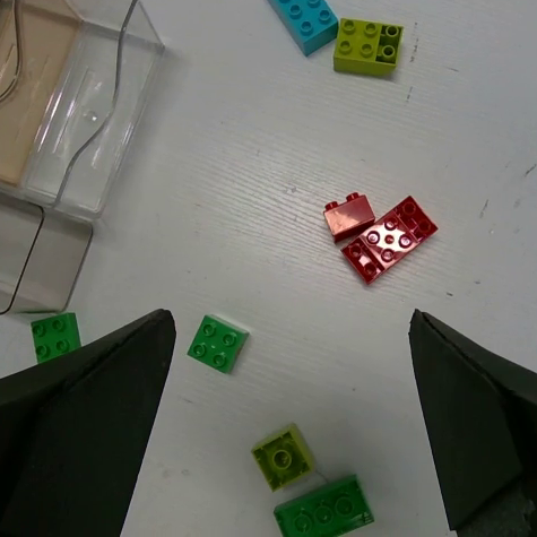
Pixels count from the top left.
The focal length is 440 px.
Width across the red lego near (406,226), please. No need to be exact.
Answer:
I'd estimate 30 mm.
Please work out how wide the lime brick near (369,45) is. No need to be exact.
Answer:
46 mm or so.
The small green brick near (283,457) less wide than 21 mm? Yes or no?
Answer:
No
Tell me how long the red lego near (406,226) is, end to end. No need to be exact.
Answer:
I'd guess 61 mm.
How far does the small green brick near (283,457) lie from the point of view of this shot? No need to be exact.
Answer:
Maybe 303 mm.
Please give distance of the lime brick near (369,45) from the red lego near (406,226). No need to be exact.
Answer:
Straight line: 137 mm.
